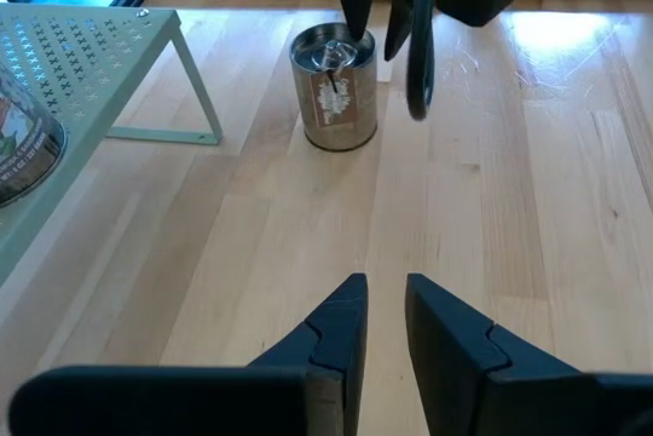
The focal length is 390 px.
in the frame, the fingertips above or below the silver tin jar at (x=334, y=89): below
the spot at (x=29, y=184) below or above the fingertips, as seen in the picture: above
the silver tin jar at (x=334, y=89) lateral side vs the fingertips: left
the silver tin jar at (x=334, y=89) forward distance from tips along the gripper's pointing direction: 24.1 centimetres
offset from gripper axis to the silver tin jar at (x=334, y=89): left: 2.2 centimetres; up: 4.8 centimetres
